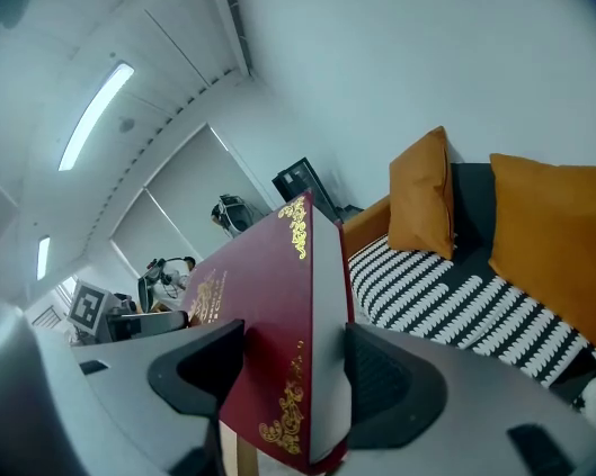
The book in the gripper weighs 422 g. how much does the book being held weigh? The book weighs 422 g.
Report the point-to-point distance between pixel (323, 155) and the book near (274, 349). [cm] 243.9 cm.
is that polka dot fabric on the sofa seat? No, it's black and white striped.
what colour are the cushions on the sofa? The cushions are an orange-brown colour.
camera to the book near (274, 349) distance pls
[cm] 7.8 cm.
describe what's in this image A gripper holds a hardcover book with ornate corner decoration in a tilted view of a white room, with a sofa and cushions on the right and strip lights on the ceiling.
